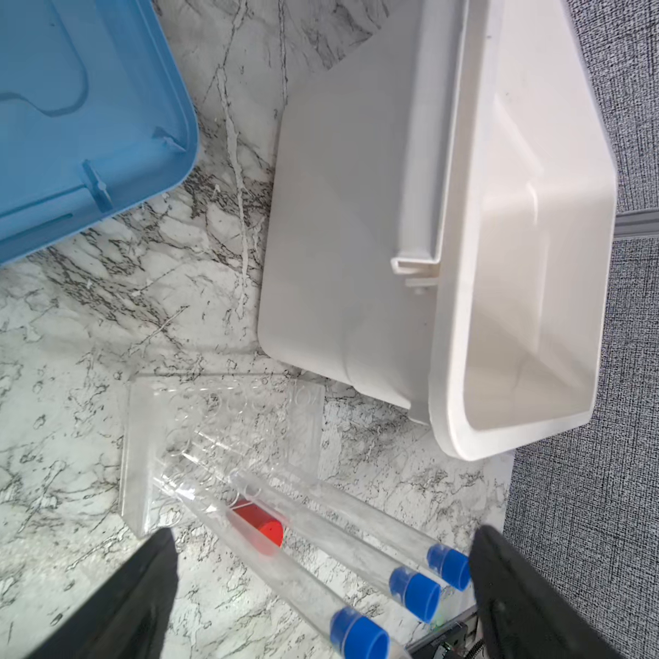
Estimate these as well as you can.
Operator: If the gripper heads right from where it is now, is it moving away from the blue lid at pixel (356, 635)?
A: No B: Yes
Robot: A: No
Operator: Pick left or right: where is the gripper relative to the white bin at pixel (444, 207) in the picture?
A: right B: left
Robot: B: left
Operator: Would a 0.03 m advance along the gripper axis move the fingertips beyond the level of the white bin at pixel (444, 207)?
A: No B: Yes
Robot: A: No
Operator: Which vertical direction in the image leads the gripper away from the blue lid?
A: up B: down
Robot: A: up
